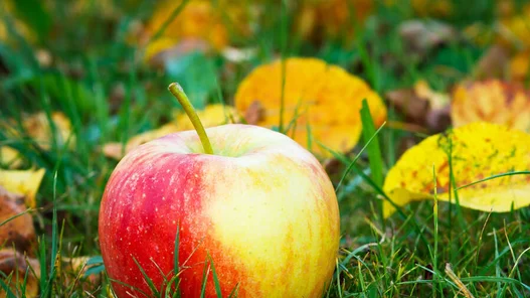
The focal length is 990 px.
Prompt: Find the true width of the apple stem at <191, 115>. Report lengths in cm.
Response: about 0.3 cm

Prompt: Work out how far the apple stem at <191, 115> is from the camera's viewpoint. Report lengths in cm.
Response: about 30.9 cm

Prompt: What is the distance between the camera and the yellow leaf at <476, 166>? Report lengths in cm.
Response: about 35.0 cm

